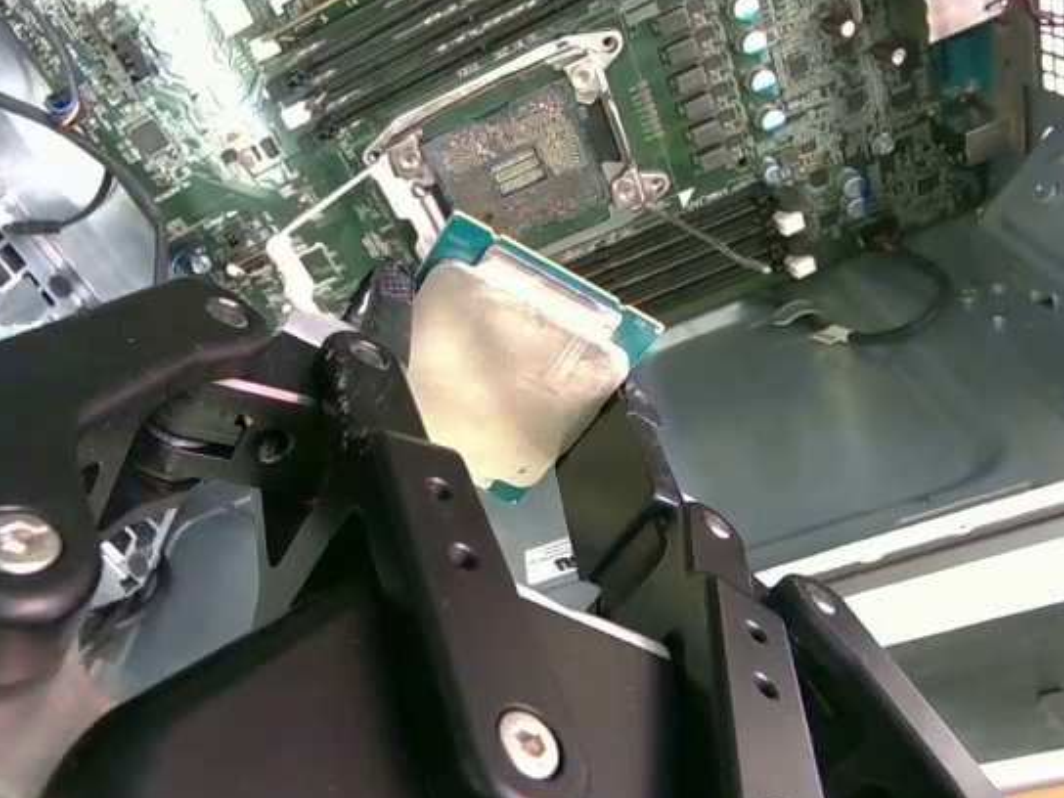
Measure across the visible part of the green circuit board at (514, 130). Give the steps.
Actual size ≈ 31.9 cm
Endpoints: (88, 130), (951, 130)
Apparent size = 951 − 88 = 863 px
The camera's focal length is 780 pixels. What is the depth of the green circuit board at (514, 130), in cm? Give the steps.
Depth = focal length × actual size / apparent size = 780 × 31.9 / 863 = 28.8 cm
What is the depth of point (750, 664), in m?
0.088
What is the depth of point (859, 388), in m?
0.267
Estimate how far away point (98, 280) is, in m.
0.345
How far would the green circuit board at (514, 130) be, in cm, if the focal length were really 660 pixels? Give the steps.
Depth = focal length × actual size / apparent size = 660 × 31.9 / 863 = 24.4 cm
